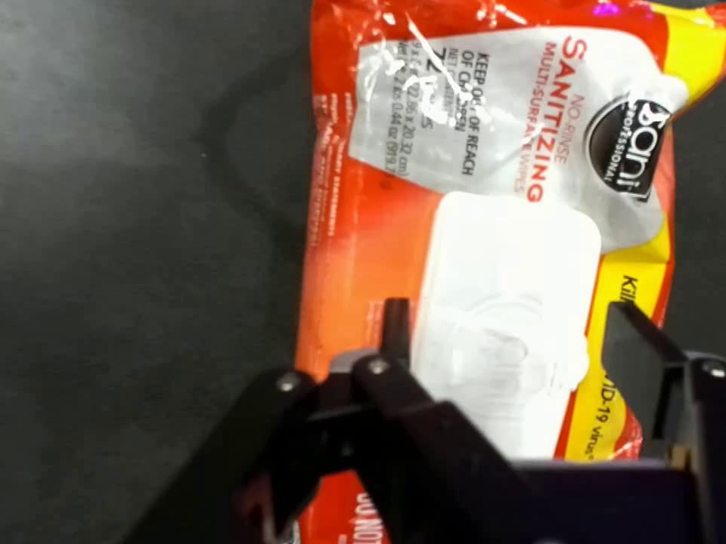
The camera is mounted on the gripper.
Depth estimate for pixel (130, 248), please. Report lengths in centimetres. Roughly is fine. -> 22 cm
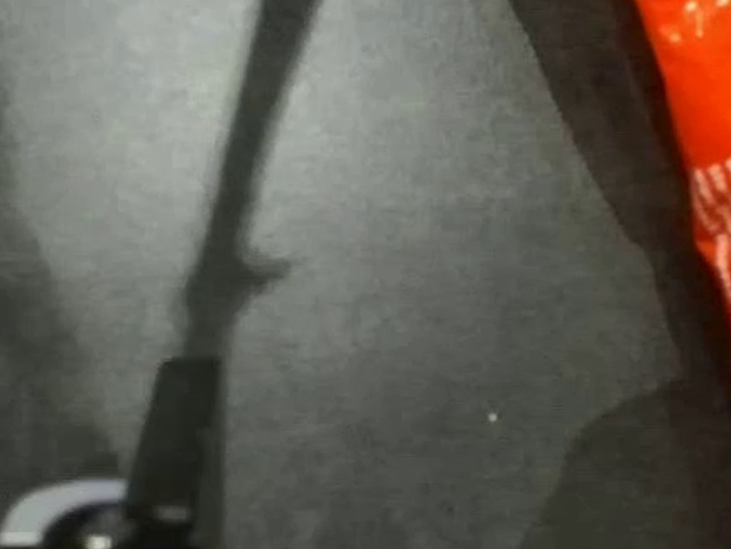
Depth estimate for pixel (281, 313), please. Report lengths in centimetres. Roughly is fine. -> 19 cm
